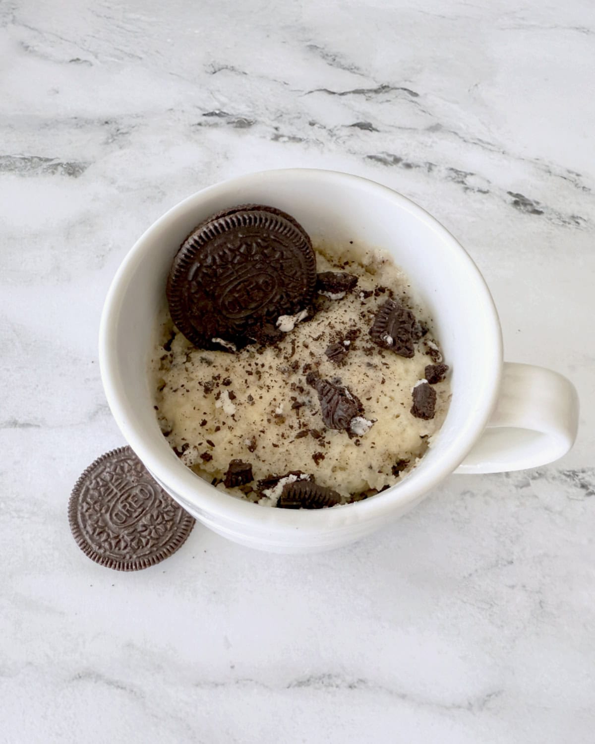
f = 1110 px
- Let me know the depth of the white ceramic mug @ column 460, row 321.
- 0.315 meters
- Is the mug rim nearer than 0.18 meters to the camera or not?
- no
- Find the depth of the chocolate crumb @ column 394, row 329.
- 0.325 meters
